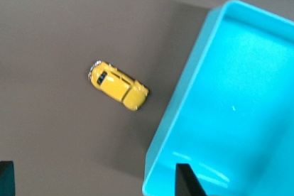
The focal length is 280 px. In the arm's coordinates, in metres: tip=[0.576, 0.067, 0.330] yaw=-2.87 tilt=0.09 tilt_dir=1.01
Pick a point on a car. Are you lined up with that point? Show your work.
Car: pixel (118, 86)
Spot straight below the gripper: (118, 73)
Error right in the picture ≈ 0.001 m
Error up in the picture ≈ -0.021 m
Picture right, in the arm's axes = (cos(yaw), sin(yaw)) = (cos(-2.87), sin(-2.87)) = (-0.963, -0.268)
Picture up, in the arm's axes = (-sin(yaw), cos(yaw)) = (0.268, -0.963)
Move = error right * picture right + error up * picture up = 0.001 * (-0.963, -0.268) + (-0.021) * (0.268, -0.963) = (-0.007, 0.020) m
Target = tip + move = (0.576, 0.067) + (-0.007, 0.020) = (0.569, 0.087) m
Distance to move = sqrt((-0.007)^2 + 0.020^2) = 0.021 m
Lined up (within 0.02 m)? 0.021 >= 0.02, so no
